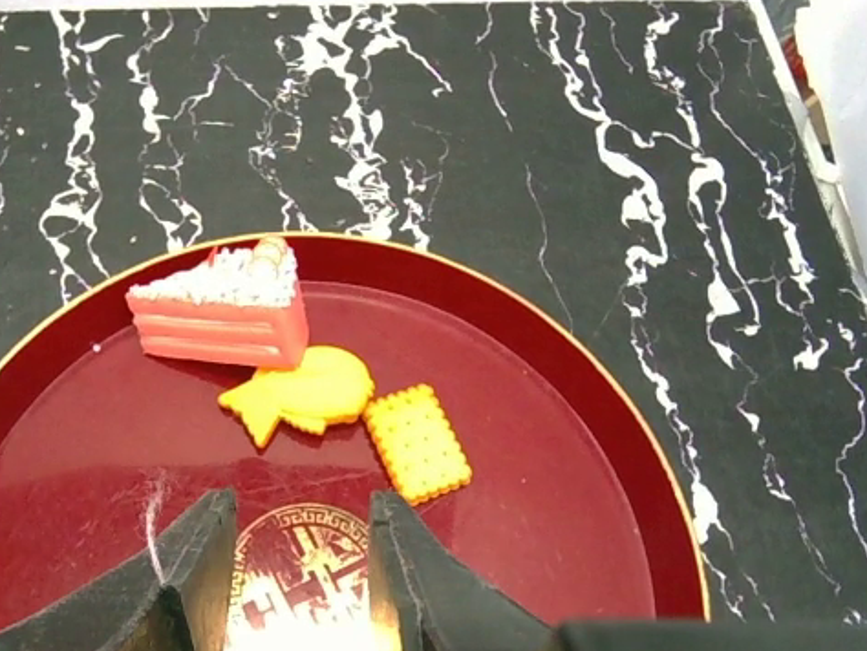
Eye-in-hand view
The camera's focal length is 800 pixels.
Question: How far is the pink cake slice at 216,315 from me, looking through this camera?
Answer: Around 32 cm.

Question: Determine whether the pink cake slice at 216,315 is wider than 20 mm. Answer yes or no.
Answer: yes

